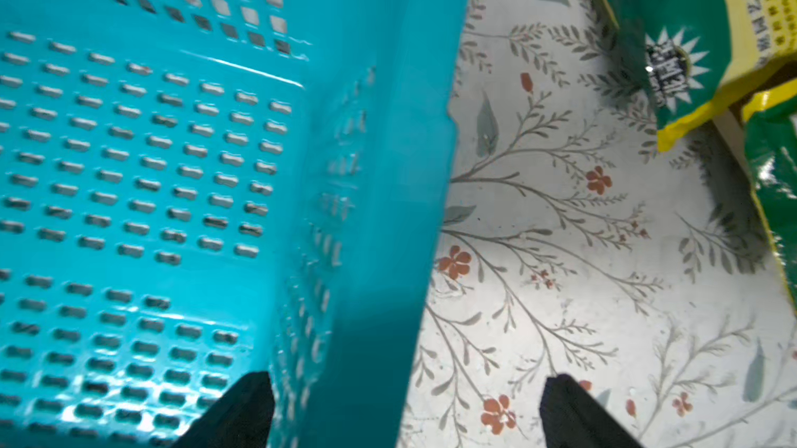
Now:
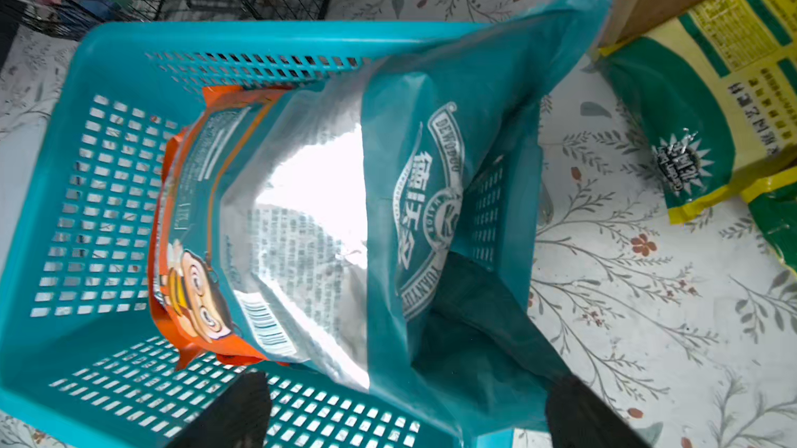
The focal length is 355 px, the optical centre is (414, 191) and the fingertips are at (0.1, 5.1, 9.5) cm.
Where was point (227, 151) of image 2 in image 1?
out of view
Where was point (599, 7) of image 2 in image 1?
out of view
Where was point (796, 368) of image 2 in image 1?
[721, 303]
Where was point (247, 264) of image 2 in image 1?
out of view
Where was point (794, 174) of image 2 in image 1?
[789, 90]
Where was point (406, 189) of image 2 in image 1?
out of view
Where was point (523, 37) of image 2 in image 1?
out of view
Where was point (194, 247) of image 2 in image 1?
out of view
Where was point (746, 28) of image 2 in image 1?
out of view
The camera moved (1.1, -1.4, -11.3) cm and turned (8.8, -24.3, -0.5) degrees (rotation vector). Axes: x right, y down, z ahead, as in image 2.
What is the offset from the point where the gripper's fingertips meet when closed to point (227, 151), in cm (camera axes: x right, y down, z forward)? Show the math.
Same point in image 1: out of view, so can't triangulate
Estimated depth ≈ 19.4 cm
Right of the camera ≈ -10.2 cm
Down from the camera ≈ -2.0 cm
Offset = (right, down, depth) − fingertips = (-10.2, -2.0, 19.4) − (0.1, 5.1, 9.5) = (-10.3, -7.1, 9.9) cm
If I closed now, would that point be between the fingertips? no
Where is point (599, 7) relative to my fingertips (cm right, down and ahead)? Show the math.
Same point in image 1: out of view, so can't triangulate
Estimated depth ≈ 14.3 cm
Right of the camera ≈ 7.5 cm
Down from the camera ≈ -6.9 cm
Offset = (right, down, depth) − fingertips = (7.5, -6.9, 14.3) − (0.1, 5.1, 9.5) = (7.4, -12.0, 4.8) cm
If I closed now, would that point be between the fingertips? no
